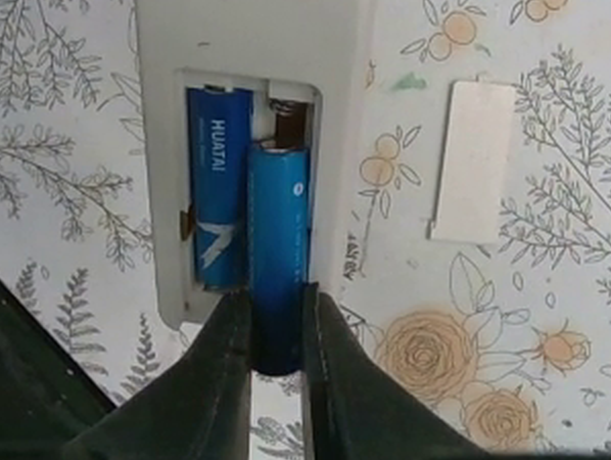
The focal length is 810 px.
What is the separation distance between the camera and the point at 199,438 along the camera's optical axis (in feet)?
0.27

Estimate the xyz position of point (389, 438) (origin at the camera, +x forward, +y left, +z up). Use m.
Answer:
(0.083, -0.008, -0.021)

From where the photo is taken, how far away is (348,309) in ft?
1.04

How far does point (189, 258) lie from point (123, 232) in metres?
0.17

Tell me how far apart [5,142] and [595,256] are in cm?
23.2

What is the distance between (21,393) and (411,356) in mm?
158

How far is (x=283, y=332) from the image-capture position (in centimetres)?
14.6

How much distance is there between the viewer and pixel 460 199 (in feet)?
1.01

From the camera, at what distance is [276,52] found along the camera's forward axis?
0.12 metres

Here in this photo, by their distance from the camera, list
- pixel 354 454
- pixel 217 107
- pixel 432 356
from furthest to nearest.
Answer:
pixel 432 356, pixel 217 107, pixel 354 454

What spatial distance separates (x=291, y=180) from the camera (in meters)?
0.13

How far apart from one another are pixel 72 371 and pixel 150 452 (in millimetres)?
259

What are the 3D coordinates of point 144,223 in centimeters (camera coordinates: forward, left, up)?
(30.8, 6.2, 0.2)

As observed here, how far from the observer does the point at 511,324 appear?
0.32 m

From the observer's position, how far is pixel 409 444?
81 mm

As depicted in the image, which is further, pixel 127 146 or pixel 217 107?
pixel 127 146

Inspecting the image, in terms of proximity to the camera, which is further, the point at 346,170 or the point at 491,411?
the point at 491,411

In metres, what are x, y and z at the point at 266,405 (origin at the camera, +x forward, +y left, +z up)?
(0.325, 0.016, -0.070)

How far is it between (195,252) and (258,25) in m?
0.05

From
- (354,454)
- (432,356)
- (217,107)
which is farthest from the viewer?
(432,356)

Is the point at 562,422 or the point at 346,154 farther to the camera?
the point at 562,422

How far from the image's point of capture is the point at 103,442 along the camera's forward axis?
0.264 feet
